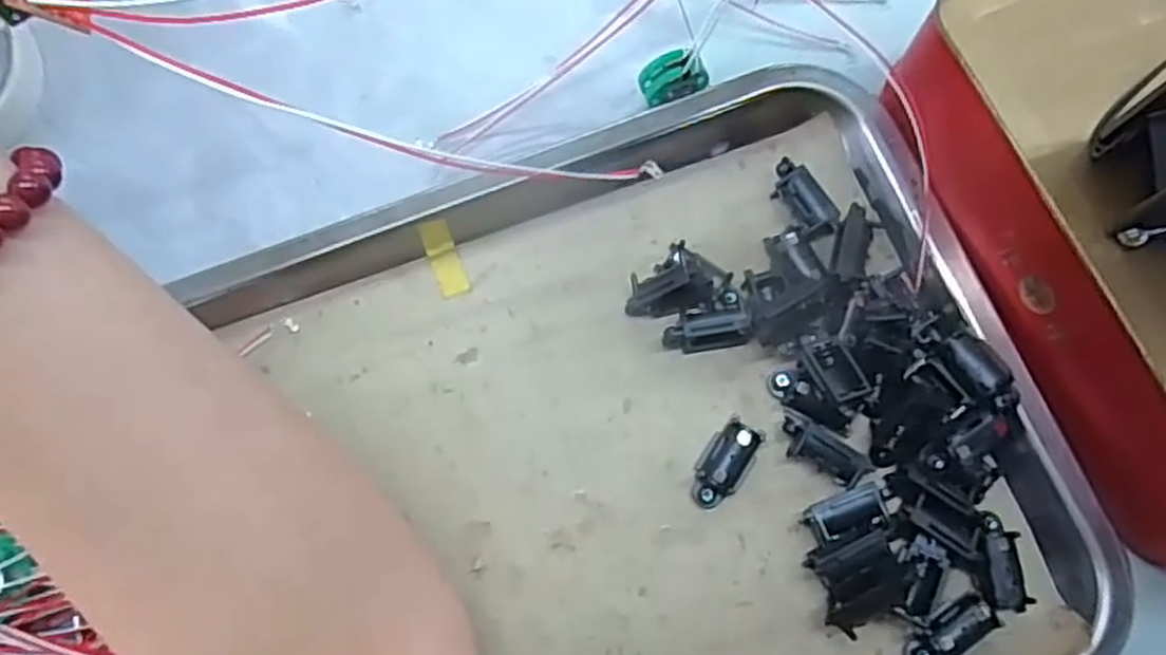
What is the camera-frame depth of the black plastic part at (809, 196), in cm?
34.1
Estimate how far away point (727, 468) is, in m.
0.308
